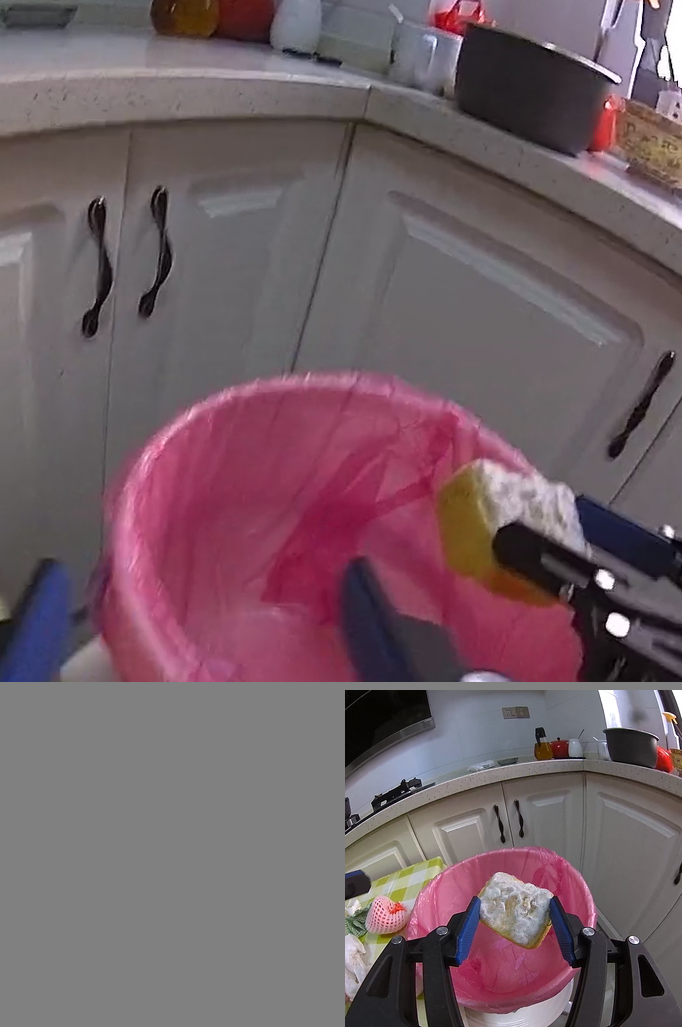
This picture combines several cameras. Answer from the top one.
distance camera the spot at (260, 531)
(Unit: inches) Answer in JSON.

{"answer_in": 15.0}

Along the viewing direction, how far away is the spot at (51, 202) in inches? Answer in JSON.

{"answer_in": 16.0}

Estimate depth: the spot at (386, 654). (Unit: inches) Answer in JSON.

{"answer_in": 3.6}

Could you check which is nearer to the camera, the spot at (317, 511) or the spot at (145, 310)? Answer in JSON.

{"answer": "spot at (317, 511)"}

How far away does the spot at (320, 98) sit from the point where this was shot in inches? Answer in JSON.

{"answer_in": 22.0}

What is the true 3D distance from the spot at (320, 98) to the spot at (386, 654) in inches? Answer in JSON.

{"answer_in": 21.7}

